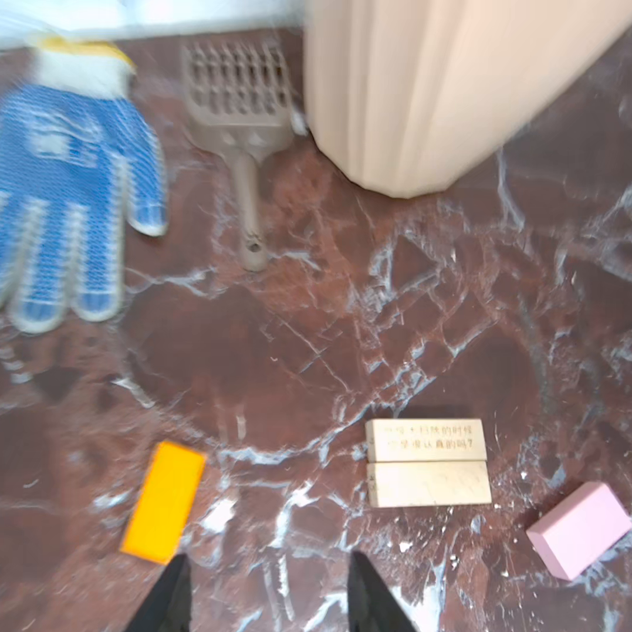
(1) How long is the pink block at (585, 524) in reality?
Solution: 6 centimeters
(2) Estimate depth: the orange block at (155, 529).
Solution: 22 centimeters
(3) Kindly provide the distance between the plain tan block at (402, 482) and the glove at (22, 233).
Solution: 30 centimeters
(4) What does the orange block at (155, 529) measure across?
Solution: 3 centimeters
